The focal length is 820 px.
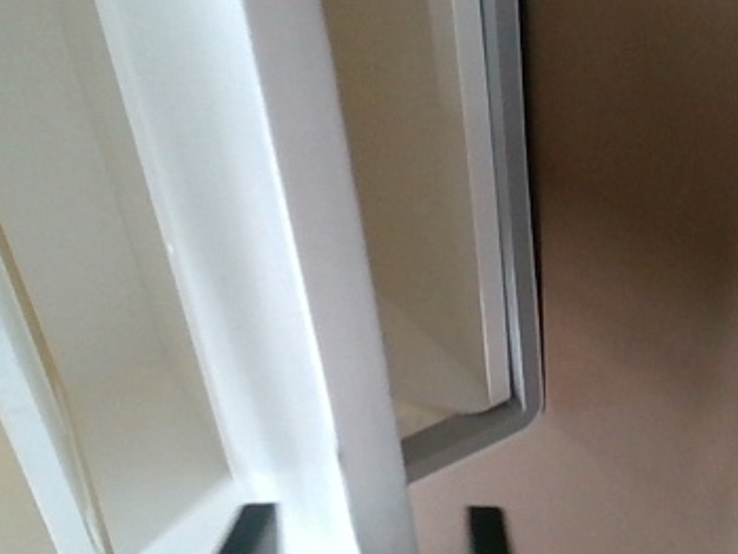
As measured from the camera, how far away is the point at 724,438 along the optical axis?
0.935 ft

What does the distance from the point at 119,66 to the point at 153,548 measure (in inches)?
7.96

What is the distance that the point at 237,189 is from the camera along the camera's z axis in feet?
0.615

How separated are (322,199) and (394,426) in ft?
0.172

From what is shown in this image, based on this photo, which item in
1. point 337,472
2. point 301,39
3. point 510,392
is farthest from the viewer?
point 510,392

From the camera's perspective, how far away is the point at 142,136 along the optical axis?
299mm

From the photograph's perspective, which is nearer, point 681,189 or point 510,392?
point 681,189

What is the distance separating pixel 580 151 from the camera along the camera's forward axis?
0.314 m

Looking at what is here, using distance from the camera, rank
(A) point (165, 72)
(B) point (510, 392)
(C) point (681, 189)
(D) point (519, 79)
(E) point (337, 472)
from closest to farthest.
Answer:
(E) point (337, 472) → (A) point (165, 72) → (C) point (681, 189) → (D) point (519, 79) → (B) point (510, 392)

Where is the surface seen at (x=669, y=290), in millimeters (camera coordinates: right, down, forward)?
(109, 5, 290)

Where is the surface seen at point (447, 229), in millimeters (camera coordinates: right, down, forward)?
(38, -23, 386)

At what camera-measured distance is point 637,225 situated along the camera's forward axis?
0.970 feet

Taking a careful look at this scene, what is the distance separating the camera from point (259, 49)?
0.136 m

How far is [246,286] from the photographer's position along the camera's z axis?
8.48 inches

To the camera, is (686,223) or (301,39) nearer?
(301,39)

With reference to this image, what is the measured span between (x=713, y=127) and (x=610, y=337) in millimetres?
112

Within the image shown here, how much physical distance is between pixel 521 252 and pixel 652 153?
0.097 metres

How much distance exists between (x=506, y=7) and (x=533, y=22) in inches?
0.49

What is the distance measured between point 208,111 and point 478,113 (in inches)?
6.52

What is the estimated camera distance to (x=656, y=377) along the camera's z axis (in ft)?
1.024

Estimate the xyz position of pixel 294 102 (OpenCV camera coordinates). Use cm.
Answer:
(-1.2, -3.0, 14.2)

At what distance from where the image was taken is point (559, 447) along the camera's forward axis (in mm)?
400

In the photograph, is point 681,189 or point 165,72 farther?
point 681,189
